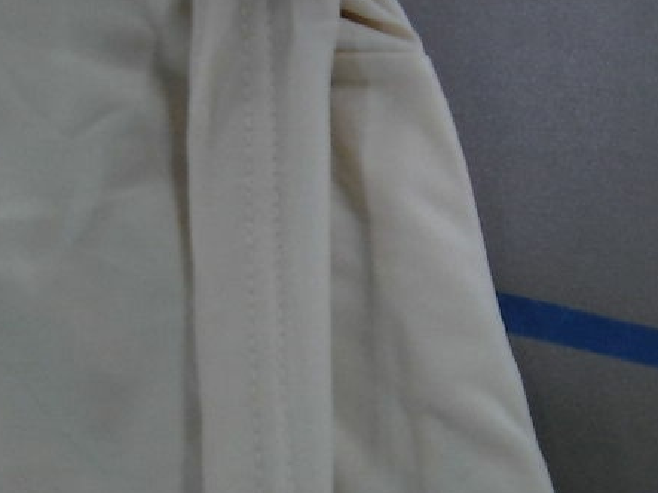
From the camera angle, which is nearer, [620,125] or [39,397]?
[39,397]

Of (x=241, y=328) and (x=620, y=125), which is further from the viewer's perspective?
(x=620, y=125)

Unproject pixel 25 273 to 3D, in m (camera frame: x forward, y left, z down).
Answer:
(0.158, 0.068, 0.006)

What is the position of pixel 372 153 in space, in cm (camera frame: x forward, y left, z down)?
(16.9, -1.1, -2.3)

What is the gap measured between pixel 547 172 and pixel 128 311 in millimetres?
114

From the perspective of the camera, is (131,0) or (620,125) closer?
(131,0)

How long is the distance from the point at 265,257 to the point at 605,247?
91mm

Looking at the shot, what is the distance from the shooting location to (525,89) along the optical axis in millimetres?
189

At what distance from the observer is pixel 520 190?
183mm

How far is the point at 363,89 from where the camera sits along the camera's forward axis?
0.17 meters

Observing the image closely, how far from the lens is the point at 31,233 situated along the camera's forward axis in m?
0.16

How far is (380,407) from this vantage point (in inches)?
6.52

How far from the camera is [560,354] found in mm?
175

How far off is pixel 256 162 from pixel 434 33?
0.220 feet

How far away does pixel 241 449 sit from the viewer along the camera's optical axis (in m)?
0.15

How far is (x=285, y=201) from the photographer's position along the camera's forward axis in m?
0.17

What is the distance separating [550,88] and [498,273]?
0.182 ft

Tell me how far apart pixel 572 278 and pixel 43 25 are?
0.14 meters

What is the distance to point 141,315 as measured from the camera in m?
0.16

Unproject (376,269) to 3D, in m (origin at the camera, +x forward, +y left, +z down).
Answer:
(0.167, -0.012, 0.006)

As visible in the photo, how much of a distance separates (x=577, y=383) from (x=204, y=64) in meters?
0.12
